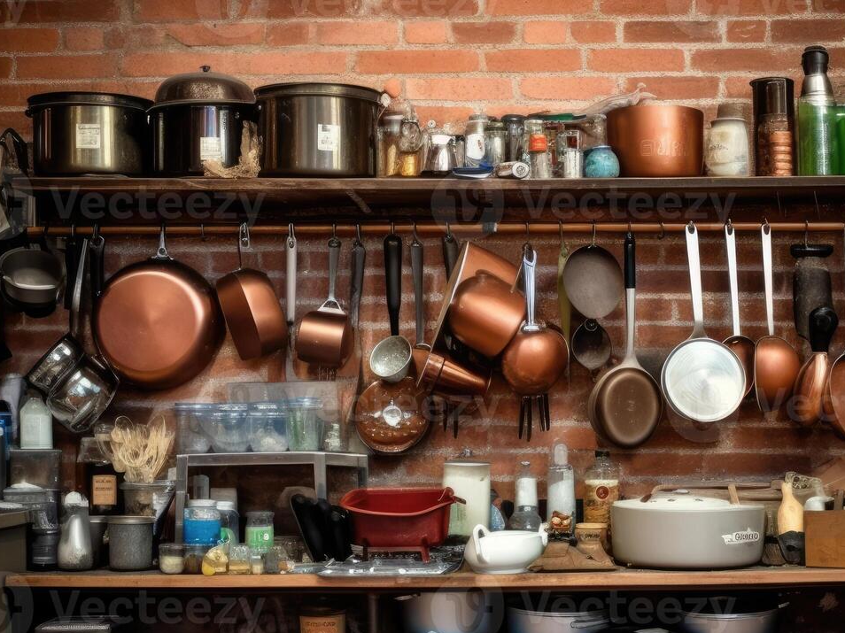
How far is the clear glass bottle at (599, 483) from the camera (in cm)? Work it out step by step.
Edge pixels: (604, 450), (600, 523)
Actual size ≈ 22.1 cm
Apparent size = sqrt((604 - 600)^2 + (523 - 450)^2) = 73 px
Focal length ≈ 1080 px
Depth = focal length * actual size / apparent size = 1080 * 22.1 / 73 = 327.0 cm
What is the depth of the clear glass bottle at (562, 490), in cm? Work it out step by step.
Edge pixels: (561, 442), (560, 538)
Actual size ≈ 28.7 cm
Apparent size = sqrt((561 - 560)^2 + (538 - 442)^2) = 96 px
Depth = focal length * actual size / apparent size = 1080 * 28.7 / 96 = 322.9 cm
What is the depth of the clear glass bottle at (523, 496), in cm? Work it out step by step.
Edge pixels: (529, 462), (517, 530)
Actual size ≈ 20.4 cm
Apparent size = sqrt((529 - 517)^2 + (530 - 462)^2) = 69 px
Depth = focal length * actual size / apparent size = 1080 * 20.4 / 69 = 319.3 cm
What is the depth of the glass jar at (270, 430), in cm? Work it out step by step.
Edge pixels: (268, 402), (268, 452)
Actual size ≈ 15.0 cm
Apparent size = 452 - 402 = 50 px
Depth = focal length * actual size / apparent size = 1080 * 15.0 / 50 = 324.0 cm
